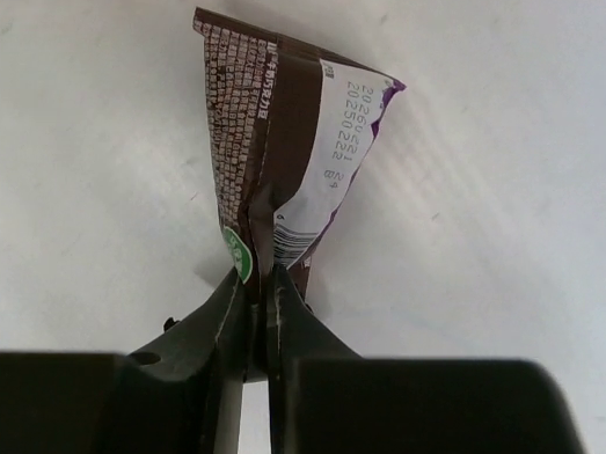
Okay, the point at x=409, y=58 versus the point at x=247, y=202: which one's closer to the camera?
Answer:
point at x=247, y=202
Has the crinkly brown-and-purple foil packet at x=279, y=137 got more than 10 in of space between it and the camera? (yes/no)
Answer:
no
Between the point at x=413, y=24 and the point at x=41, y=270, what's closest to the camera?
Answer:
point at x=413, y=24
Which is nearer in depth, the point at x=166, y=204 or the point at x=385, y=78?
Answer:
point at x=385, y=78
